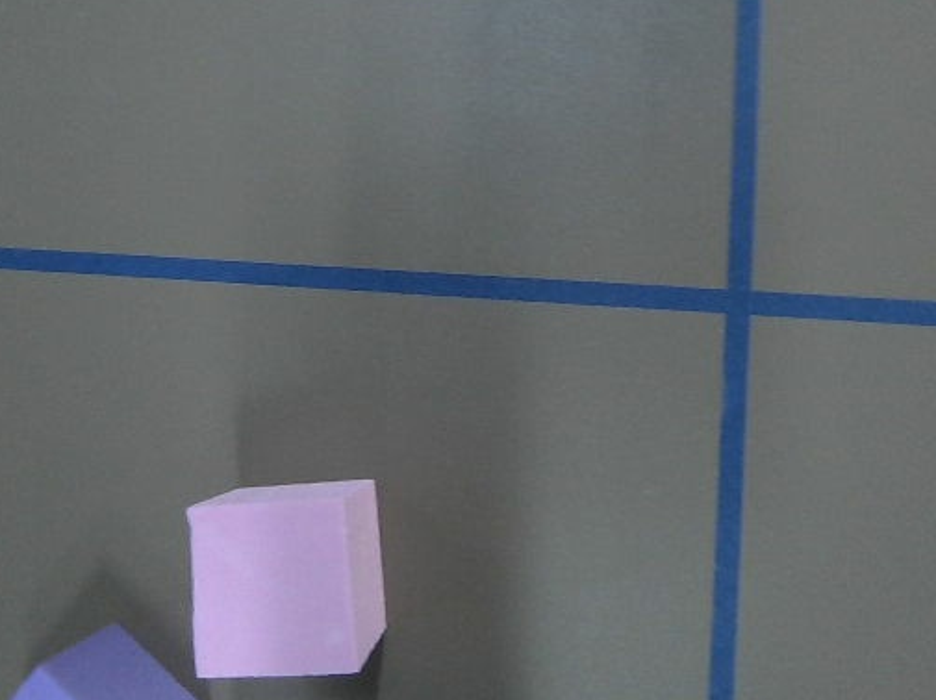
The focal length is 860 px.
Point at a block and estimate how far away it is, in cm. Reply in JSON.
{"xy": [290, 602], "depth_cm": 30.9}
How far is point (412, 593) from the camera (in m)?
0.368
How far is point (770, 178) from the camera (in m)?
0.358
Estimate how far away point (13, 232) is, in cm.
39.7
